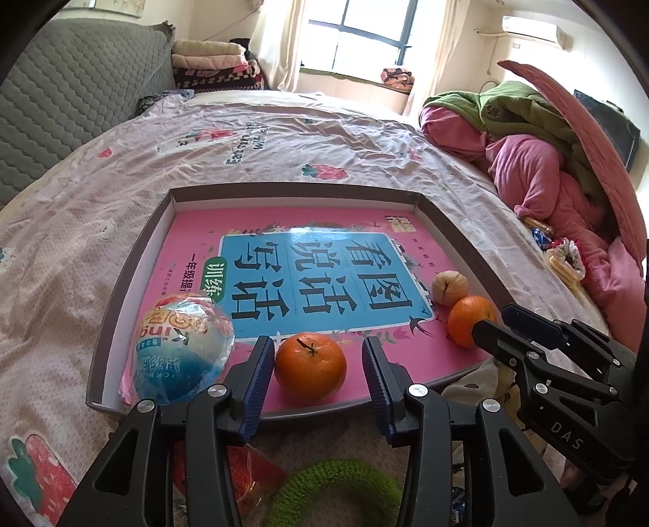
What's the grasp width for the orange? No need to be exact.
about 36 millimetres

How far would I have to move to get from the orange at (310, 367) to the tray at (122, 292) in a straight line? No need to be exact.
about 136 millimetres

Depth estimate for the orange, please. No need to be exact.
about 112 millimetres

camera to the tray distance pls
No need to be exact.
about 131 millimetres

